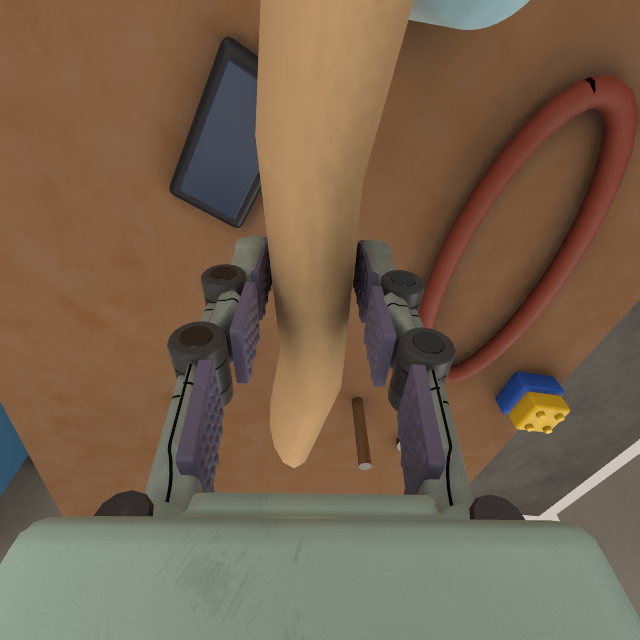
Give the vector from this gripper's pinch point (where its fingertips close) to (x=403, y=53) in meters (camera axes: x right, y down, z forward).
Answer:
(0.064, -0.183, 0.126)

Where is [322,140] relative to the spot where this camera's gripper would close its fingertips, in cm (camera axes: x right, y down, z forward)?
(0.3, -2.3, -6.6)

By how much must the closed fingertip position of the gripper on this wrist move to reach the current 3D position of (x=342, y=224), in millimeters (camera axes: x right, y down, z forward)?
(8, -11, -46)

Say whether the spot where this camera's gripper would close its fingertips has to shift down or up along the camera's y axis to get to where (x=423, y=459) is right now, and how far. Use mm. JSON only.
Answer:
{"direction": "down", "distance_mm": 42}

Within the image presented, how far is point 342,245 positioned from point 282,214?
0.018m

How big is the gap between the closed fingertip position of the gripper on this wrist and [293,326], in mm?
25

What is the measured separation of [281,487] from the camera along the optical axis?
66.6 cm

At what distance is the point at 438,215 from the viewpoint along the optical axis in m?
0.343

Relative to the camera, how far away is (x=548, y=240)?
1.186ft

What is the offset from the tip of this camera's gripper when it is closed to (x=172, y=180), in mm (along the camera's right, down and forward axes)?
(-124, -106, 169)

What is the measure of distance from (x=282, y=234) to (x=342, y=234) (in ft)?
0.052

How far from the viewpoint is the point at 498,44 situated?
0.263m

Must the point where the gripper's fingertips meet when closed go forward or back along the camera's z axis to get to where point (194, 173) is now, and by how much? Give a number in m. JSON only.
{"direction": "forward", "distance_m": 0.159}

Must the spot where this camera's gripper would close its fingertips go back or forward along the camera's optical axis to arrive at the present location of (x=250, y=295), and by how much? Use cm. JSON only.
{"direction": "back", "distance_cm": 2.6}

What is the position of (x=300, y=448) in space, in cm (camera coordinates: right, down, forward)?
(-1.0, 6.9, 19.4)

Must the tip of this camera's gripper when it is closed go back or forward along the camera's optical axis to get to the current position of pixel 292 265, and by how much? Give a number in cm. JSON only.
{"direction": "back", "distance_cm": 4.0}

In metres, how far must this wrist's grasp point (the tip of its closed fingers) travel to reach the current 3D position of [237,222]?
0.218

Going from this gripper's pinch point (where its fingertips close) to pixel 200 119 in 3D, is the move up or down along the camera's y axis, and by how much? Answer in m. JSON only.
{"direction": "up", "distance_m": 0.141}

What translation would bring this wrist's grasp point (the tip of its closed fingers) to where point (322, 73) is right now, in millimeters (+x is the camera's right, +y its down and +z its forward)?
(3, -31, -74)

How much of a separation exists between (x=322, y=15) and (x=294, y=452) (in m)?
0.188
